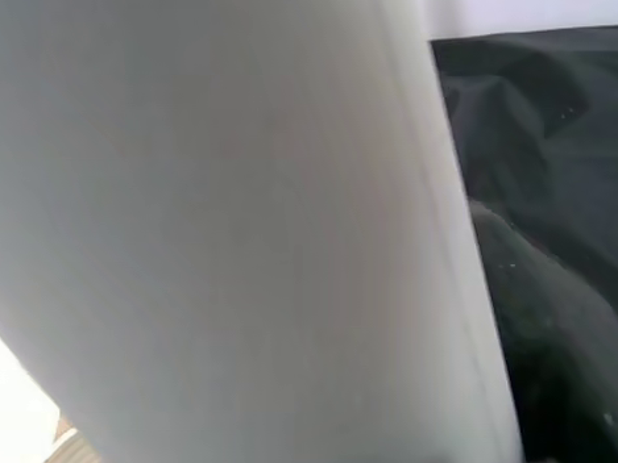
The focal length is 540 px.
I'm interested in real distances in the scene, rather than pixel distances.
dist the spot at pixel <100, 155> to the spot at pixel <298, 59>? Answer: Looks like 0.8 inches.
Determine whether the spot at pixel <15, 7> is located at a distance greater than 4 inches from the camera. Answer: No
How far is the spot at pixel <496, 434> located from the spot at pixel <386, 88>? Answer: Close to 1.6 inches.
